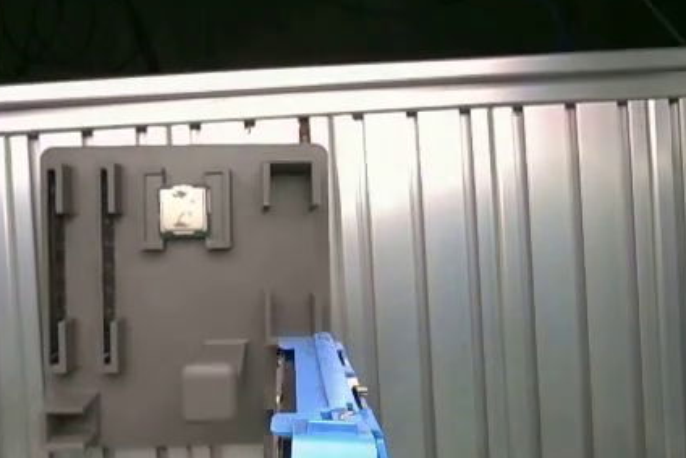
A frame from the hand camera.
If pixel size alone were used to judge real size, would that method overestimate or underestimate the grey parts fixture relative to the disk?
Underestimate
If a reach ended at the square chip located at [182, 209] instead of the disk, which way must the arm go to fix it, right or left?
Right
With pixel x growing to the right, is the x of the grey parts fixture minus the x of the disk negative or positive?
Negative
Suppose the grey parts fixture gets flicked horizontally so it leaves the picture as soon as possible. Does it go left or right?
Left
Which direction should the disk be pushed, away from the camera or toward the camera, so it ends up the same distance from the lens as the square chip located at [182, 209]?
Away from the camera
